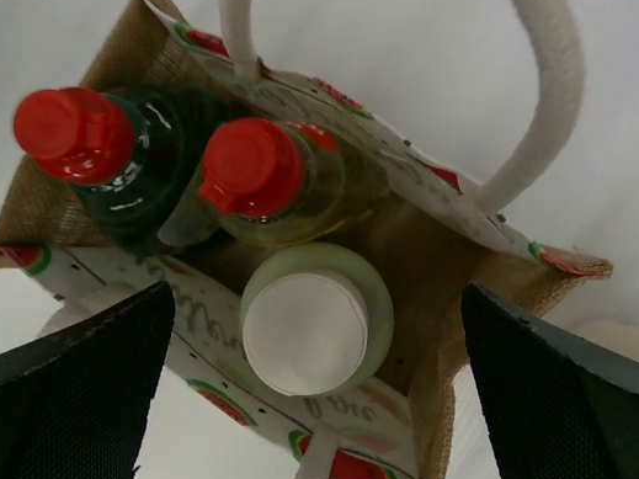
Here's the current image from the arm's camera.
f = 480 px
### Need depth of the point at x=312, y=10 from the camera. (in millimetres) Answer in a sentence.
Measured from the camera, the point at x=312, y=10 is 335 mm away.

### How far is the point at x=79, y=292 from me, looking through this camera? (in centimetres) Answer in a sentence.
The depth of the point at x=79, y=292 is 20.6 cm.

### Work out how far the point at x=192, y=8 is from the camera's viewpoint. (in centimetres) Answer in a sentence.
The camera sees the point at x=192, y=8 at a depth of 34.3 cm.

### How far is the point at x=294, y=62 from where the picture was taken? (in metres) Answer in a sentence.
The point at x=294, y=62 lies at roughly 0.337 m from the camera.

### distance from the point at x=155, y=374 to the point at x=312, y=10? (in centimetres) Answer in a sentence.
Measured in 3D, the distance from the point at x=155, y=374 to the point at x=312, y=10 is 28.6 cm.

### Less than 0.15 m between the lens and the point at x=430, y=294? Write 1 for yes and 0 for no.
0

